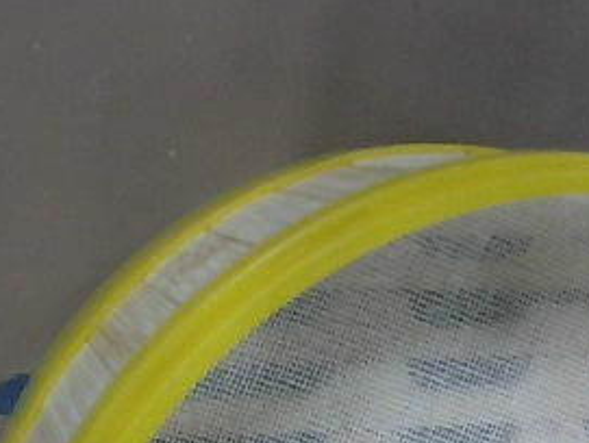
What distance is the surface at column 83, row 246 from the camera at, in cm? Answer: Roughly 22.4 cm from the viewpoint.
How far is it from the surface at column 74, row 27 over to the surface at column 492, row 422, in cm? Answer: Straight line: 12.9 cm.
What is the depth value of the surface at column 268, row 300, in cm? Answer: About 17.8 cm.
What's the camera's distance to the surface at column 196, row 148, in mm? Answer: 231 mm from the camera.
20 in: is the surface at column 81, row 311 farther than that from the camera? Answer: no
